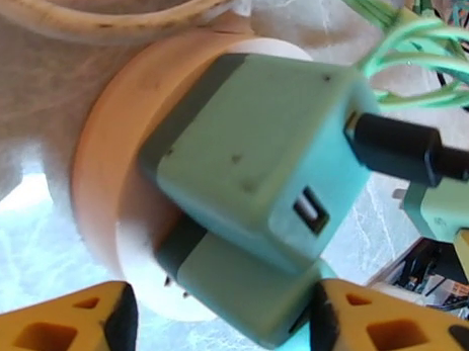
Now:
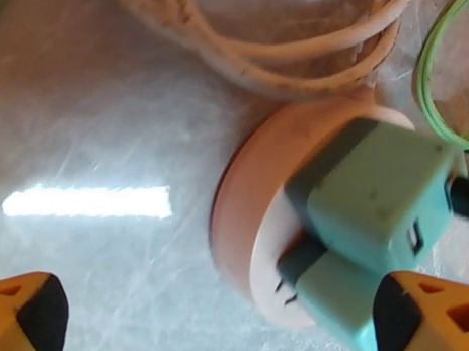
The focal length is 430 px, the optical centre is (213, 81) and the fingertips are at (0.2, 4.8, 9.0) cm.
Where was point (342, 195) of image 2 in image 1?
[198, 162]
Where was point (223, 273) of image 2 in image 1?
[105, 269]
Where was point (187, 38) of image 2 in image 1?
out of view
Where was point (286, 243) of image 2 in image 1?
[160, 226]
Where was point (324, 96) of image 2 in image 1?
[171, 33]
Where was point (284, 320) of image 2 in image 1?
[190, 315]
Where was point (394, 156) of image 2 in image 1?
[265, 98]
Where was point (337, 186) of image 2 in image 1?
[191, 151]
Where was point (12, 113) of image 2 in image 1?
out of view
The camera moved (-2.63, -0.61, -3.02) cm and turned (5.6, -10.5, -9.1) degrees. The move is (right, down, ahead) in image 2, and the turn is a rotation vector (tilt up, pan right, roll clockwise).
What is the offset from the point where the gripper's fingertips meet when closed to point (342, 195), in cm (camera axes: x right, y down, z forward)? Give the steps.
Match in image 1: (198, 162)
Lens distortion: too large to triangulate
Estimated depth: about 11.3 cm
Right of the camera: about 3.6 cm
Down from the camera: about 3.2 cm
From the fingertips = (right, down, depth) - fingertips = (3.6, 3.2, 11.3) - (0.2, 4.8, 9.0) = (3.4, -1.6, 2.3) cm
Would closing now pinch that exact spot? no
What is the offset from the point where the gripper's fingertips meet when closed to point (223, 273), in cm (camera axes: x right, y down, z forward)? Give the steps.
Match in image 1: (105, 269)
Lens distortion: too large to triangulate
Estimated depth: about 15.8 cm
Right of the camera: about 0.4 cm
Down from the camera: about 7.7 cm
From the fingertips = (right, down, depth) - fingertips = (0.4, 7.7, 15.8) - (0.2, 4.8, 9.0) = (0.2, 2.9, 6.8) cm
Would closing now pinch that exact spot? no
